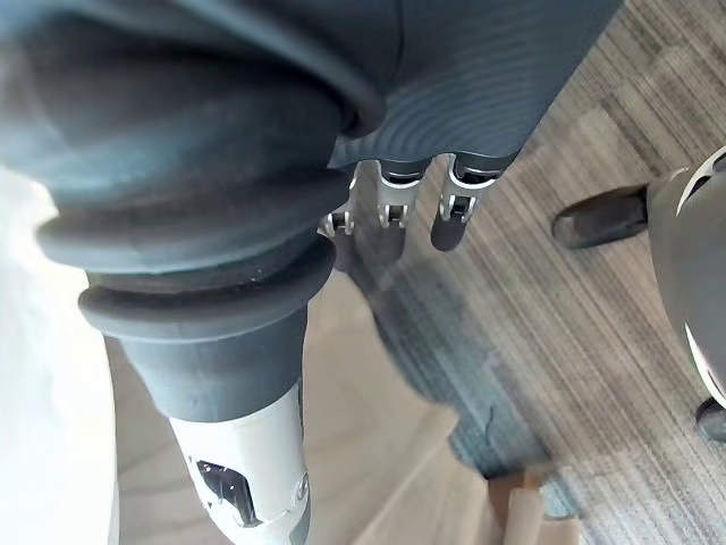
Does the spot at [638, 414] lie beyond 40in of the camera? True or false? False
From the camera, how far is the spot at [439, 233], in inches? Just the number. 6.9
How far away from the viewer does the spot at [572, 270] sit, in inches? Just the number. 20.5
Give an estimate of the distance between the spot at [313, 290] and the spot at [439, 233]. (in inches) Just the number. 4.9
